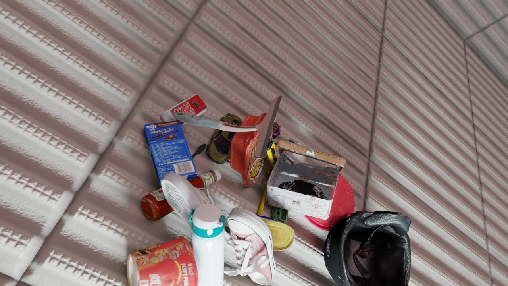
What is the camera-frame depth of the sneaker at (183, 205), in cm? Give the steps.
Edges: (170, 173), (191, 232)
True size parallel to the image plane ≈ 13.7 cm
Apparent size = sqrt((191 - 170)^2 + (232 - 173)^2) = 63 px
Focal length ≈ 360 px
Depth = focal length * true size / apparent size = 360 * 13.7 / 63 = 78.3 cm
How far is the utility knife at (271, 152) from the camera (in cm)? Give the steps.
Edges: (270, 140), (272, 167)
True size parallel to the image plane ≈ 7.5 cm
Apparent size = sqrt((272 - 270)^2 + (167 - 140)^2) = 27 px
Depth = focal length * true size / apparent size = 360 * 7.5 / 27 = 100.0 cm
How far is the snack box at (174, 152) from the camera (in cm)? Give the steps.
Edges: (170, 121), (187, 179)
True size parallel to the image plane ≈ 14.0 cm
Apparent size = sqrt((187 - 170)^2 + (179 - 121)^2) = 60 px
Depth = focal length * true size / apparent size = 360 * 14.0 / 60 = 84.0 cm
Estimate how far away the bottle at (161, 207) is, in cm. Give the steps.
Edges: (142, 212), (219, 171)
True size parallel to the image plane ≈ 20.1 cm
Apparent size = sqrt((219 - 142)^2 + (212 - 171)^2) = 87 px
Depth = focal length * true size / apparent size = 360 * 20.1 / 87 = 83.2 cm
